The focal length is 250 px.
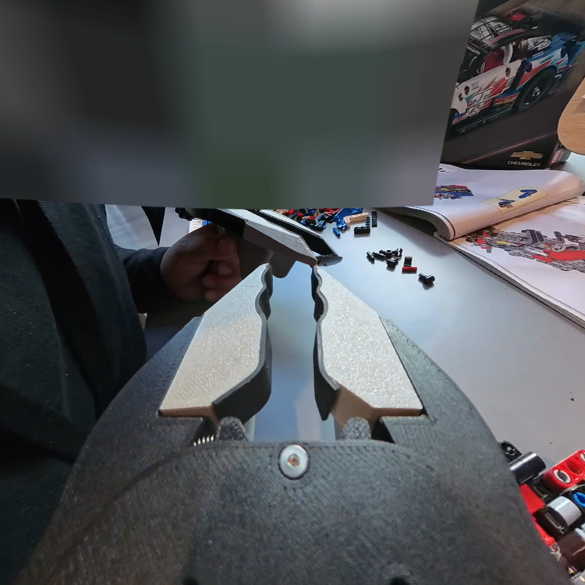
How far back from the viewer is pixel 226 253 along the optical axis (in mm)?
225

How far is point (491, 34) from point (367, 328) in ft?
1.893

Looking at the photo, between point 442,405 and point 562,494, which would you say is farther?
point 562,494

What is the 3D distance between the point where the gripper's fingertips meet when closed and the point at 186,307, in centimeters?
20.3

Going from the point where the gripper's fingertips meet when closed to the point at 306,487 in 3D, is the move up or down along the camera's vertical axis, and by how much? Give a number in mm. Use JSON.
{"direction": "down", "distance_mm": 51}

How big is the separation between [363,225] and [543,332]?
248mm

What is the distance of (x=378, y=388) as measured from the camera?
0.226 ft

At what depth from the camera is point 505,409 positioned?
155 millimetres

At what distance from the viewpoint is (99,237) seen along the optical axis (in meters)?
0.177

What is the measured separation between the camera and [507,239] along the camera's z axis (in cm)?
27.8

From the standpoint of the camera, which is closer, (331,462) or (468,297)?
(331,462)

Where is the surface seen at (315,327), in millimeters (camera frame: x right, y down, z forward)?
(22, 34, 239)

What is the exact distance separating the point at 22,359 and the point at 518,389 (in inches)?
10.83

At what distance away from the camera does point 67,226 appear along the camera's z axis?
0.156 meters

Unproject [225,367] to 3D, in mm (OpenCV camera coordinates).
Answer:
(-20, 23, 74)

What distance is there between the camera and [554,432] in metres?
0.141

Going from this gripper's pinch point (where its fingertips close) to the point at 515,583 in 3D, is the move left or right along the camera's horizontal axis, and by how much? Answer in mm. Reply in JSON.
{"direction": "right", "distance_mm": 34}

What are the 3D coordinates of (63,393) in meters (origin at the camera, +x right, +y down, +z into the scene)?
(-0.127, 0.056, 0.136)

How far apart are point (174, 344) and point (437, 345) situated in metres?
0.196

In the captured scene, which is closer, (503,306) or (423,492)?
(423,492)

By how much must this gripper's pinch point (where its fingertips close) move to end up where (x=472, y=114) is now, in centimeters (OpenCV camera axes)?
(32.7, -31.1, 29.4)

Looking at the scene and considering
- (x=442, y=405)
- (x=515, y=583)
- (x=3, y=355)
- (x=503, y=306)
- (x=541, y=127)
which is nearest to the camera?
(x=515, y=583)

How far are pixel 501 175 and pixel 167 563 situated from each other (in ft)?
1.701

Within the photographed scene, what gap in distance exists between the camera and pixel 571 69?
32.9 centimetres

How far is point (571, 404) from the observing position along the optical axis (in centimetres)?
15.0

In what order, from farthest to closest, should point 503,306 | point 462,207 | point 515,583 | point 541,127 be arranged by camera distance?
point 541,127 → point 462,207 → point 503,306 → point 515,583

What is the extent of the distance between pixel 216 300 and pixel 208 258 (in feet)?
0.163
